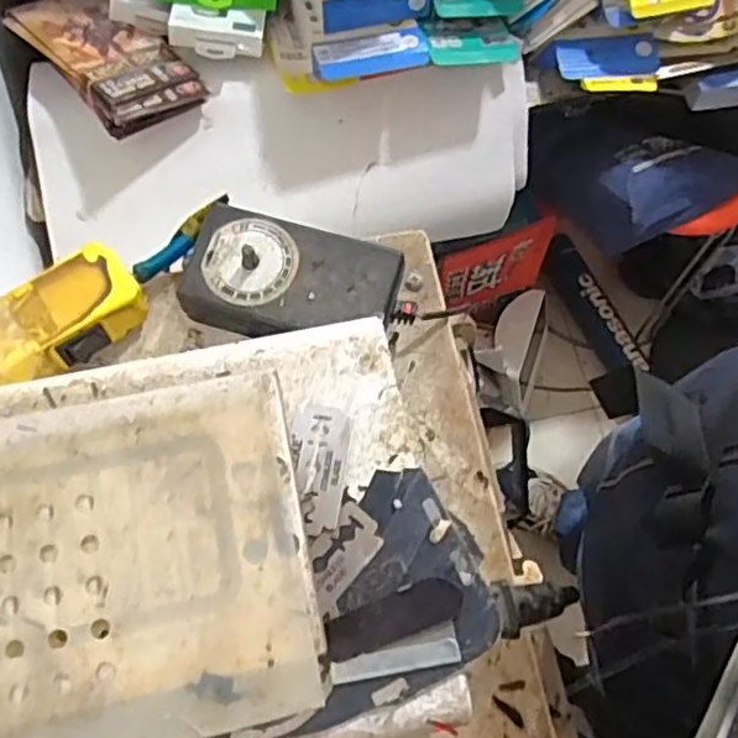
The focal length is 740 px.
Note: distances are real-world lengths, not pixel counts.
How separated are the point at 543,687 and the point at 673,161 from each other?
3.009ft

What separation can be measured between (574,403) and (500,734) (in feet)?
3.839

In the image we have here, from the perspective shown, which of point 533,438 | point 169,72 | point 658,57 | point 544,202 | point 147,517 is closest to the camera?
point 147,517

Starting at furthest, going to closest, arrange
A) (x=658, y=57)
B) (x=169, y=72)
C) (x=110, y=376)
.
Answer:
1. (x=658, y=57)
2. (x=169, y=72)
3. (x=110, y=376)

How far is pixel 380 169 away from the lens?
886mm

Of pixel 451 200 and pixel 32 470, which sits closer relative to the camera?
pixel 32 470

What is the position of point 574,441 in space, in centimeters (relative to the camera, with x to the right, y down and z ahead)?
(38.4, 13.6, 138.4)

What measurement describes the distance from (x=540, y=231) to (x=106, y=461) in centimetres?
101.1

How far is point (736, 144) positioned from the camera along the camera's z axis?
1053mm

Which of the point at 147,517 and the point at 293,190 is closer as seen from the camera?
the point at 147,517

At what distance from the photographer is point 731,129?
3.392 ft

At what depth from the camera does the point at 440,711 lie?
0.224 metres

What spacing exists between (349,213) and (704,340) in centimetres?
85.5

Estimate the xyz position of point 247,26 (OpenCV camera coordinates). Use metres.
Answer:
(-0.137, -0.387, 0.824)

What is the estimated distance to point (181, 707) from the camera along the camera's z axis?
17.4 cm

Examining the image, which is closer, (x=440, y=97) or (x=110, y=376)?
(x=110, y=376)

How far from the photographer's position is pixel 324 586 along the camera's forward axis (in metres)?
0.232

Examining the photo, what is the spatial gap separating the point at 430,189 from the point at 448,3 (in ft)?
0.692

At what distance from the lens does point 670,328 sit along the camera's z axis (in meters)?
1.425

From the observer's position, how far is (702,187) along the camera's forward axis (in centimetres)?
103.6

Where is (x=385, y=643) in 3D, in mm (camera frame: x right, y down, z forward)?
(5, 83, 226)

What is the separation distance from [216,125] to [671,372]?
97.4cm

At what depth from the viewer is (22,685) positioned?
17.4 centimetres
